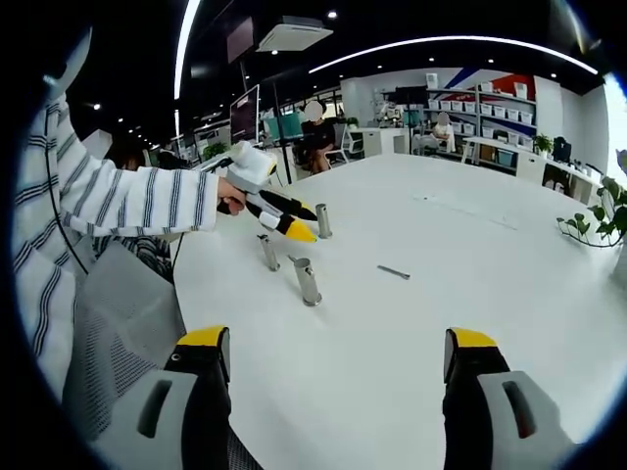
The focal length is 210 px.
How far is it from the spot at pixel [309, 306] over to the spot at pixel [333, 298]?
A) 1.4 inches B) 0.9 inches C) 0.6 inches D) 2.1 inches
A)
Find the depth of the spot at pixel [333, 298].
A) 7.1 inches B) 15.9 inches C) 10.6 inches
C)
I'd like to know which is nearer the camera: the spot at pixel [435, 254] or the spot at pixel [329, 140].
A) the spot at pixel [329, 140] B) the spot at pixel [435, 254]
B)
distance camera the spot at pixel [310, 316]
A) 5.9 inches B) 16.0 inches C) 9.7 inches D) 26.5 inches
C)
